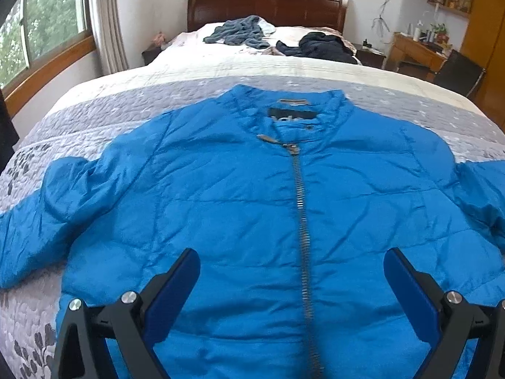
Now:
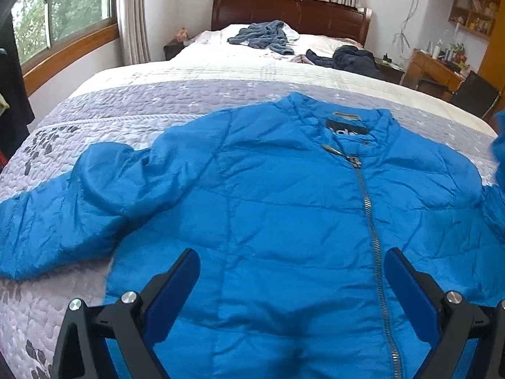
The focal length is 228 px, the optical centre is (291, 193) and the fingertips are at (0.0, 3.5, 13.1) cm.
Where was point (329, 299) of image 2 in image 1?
[236, 299]
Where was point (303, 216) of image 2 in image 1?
[226, 212]
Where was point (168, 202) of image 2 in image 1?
[105, 207]
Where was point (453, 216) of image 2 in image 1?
[414, 200]
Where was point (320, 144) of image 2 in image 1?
[256, 135]
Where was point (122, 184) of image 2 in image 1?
[72, 194]
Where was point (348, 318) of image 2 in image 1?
[254, 322]
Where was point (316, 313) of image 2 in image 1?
[224, 313]
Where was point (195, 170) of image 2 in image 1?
[131, 175]
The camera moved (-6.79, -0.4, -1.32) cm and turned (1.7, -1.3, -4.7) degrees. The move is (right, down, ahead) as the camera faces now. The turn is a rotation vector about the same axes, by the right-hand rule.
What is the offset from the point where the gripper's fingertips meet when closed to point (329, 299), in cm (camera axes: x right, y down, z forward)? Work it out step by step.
Match in image 1: (236, 299)
Lens distortion: too large to triangulate
Estimated depth ≈ 15.9 cm
Right of the camera ≈ 2.8 cm
Down from the camera ≈ 8.1 cm
From the fingertips = (right, down, depth) - fingertips = (2.8, 8.1, 15.9) - (0.0, 3.5, 13.1) = (2.8, 4.6, 2.8) cm
Is that point where the fingertips would close? no
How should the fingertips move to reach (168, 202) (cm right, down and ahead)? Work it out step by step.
Match in image 1: (105, 207)
Lens distortion: too large to triangulate
Estimated depth ≈ 18.3 cm
Right of the camera ≈ -11.0 cm
Down from the camera ≈ 0.8 cm
From the fingertips = (right, down, depth) - fingertips = (-11.0, 0.8, 18.3) - (0.0, 3.5, 13.1) = (-11.0, -2.7, 5.2) cm
Is that point where the fingertips would close? no
